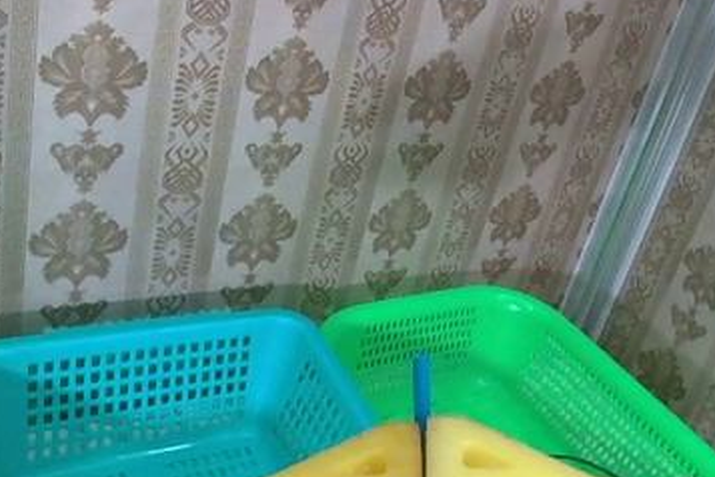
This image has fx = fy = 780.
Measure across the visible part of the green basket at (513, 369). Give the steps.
Actual span ≈ 31.2 cm
Opposite edges: (329, 321), (682, 421)
Span in the image = √((682 − 329)² + (421 − 321)²) = 367 px
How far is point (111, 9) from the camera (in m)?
0.505
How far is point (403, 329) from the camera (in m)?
0.726
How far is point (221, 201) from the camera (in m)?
0.620
